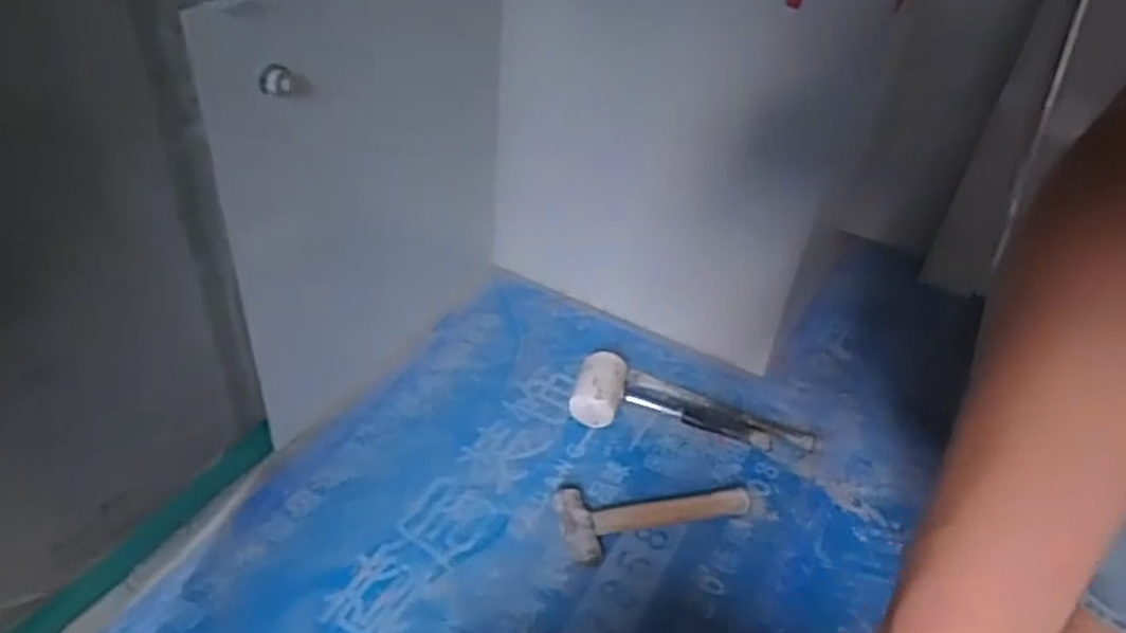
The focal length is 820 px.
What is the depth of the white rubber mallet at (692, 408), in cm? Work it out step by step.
Opposite edges: (585, 358), (811, 451)
Actual size ≈ 35.7 cm
Apparent size = √((811 - 585)² + (451 - 358)²) = 244 px
Distance from the camera = focal length × actual size / apparent size = 820 × 35.7 / 244 = 120.0 cm
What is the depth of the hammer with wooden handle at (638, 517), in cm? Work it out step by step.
Opposite edges: (556, 508), (751, 509)
Actual size ≈ 25.5 cm
Apparent size = √((751 - 556)² + (509 - 508)²) = 195 px
Distance from the camera = focal length × actual size / apparent size = 820 × 25.5 / 195 = 107.2 cm
